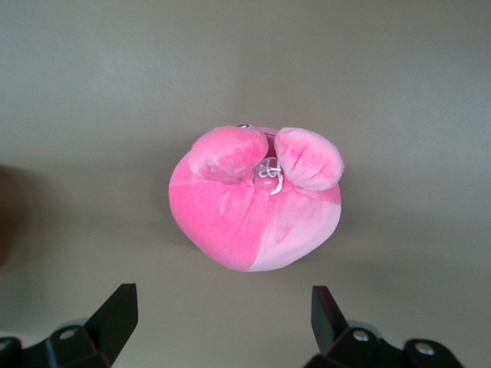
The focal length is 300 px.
How far must you still advance to be level with the toy at pixel (255, 195)?
8.1 centimeters
In the wrist camera image, what side-to-side and up-down translation aligns the tool tip with the toy at pixel (255, 195)?
1.8 centimeters right / 4.2 centimeters up
